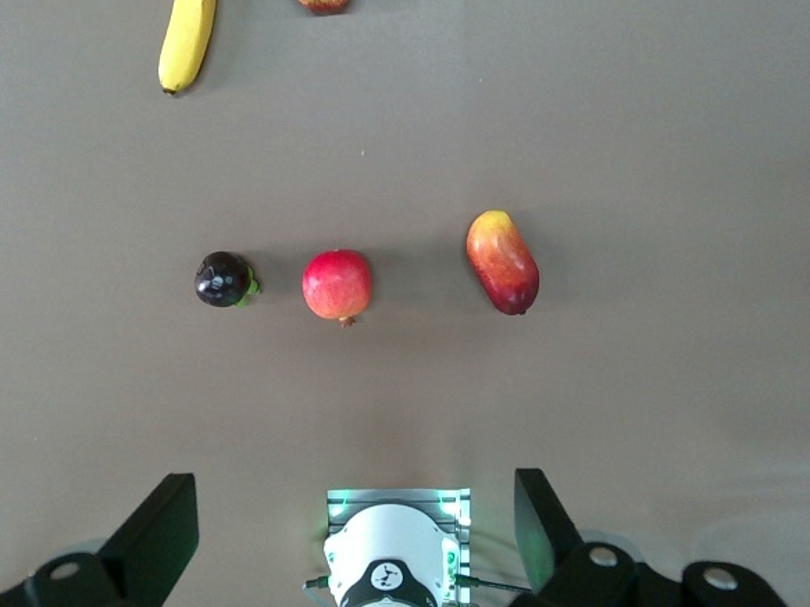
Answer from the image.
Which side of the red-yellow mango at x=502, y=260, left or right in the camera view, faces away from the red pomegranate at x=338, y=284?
Right.

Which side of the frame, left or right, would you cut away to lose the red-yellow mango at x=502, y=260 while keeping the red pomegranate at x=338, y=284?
Right.

